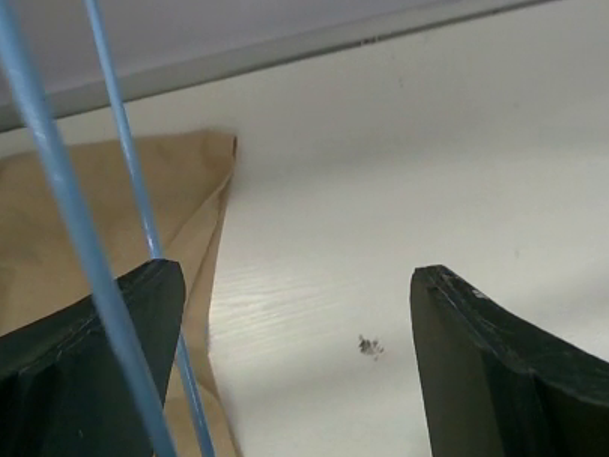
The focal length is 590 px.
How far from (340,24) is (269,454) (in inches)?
14.80

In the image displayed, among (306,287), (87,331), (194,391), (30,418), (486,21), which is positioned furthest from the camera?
(486,21)

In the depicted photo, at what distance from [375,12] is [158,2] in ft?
0.648

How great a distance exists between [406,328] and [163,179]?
23.5cm

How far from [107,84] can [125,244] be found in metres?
0.152

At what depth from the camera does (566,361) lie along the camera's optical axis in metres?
0.083

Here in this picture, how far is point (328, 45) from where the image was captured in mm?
535

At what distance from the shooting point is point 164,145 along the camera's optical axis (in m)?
0.505

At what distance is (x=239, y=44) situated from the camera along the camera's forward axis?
53.9 centimetres

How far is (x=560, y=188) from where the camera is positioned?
0.481 metres

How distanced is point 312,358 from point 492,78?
0.286 m

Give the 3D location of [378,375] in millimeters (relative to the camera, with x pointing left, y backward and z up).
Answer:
(-57, -455, -112)

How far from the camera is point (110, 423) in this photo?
0.104 meters

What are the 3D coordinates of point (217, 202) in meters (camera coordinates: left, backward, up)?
(0.072, -0.490, 0.022)

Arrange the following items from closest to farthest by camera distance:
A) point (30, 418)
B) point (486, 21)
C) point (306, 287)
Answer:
point (30, 418) → point (306, 287) → point (486, 21)

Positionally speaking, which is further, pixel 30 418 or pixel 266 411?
pixel 266 411

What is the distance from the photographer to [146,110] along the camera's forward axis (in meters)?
0.525

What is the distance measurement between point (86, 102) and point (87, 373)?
0.496 metres

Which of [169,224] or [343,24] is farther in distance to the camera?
[343,24]

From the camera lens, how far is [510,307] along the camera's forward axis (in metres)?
0.461

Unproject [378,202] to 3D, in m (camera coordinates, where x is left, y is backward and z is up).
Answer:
(-0.061, -0.489, 0.022)

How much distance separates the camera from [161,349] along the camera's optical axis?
5.38 inches

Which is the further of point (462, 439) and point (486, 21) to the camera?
point (486, 21)
